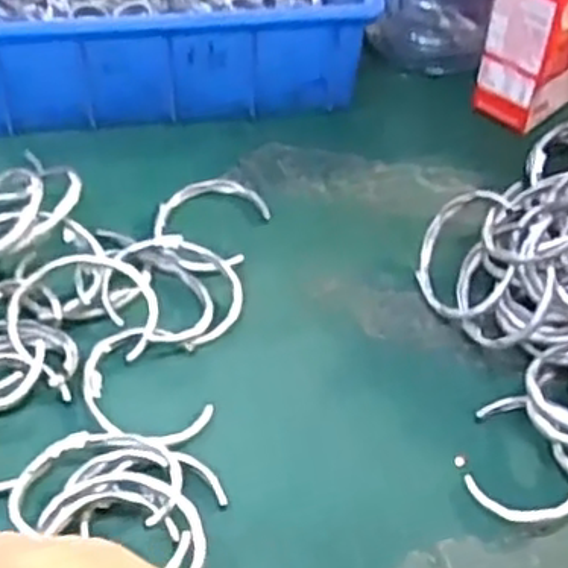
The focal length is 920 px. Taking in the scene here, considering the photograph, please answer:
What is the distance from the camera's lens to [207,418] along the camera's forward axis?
0.41 meters

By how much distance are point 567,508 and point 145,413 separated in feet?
0.61

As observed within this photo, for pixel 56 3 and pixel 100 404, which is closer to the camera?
pixel 100 404

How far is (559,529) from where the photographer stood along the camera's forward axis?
374mm

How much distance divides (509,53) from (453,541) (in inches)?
11.49

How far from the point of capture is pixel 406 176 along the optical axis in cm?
52.9

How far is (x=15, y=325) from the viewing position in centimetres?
42.9

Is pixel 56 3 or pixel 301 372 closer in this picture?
pixel 301 372

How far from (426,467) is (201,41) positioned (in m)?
0.27

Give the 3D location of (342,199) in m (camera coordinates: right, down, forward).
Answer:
(0.033, -0.046, 0.515)

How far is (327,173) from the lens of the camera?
1.738ft

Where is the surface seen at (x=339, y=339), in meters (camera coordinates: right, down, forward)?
(0.027, 0.027, 0.443)

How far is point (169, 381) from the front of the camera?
0.42m

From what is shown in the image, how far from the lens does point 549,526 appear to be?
37.5 cm

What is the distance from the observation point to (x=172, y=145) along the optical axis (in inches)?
21.06

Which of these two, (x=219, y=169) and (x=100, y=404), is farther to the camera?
(x=219, y=169)

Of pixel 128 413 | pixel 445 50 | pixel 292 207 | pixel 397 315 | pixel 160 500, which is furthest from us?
pixel 445 50

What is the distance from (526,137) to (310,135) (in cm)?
12.9

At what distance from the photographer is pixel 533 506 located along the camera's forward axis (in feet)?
1.24

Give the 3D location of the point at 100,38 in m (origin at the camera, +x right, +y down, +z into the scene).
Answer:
(-0.098, -0.131, 0.506)

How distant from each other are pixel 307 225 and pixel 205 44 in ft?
0.38

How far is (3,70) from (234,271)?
0.17m

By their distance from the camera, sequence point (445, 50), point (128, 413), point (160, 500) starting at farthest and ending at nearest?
point (445, 50) > point (128, 413) > point (160, 500)
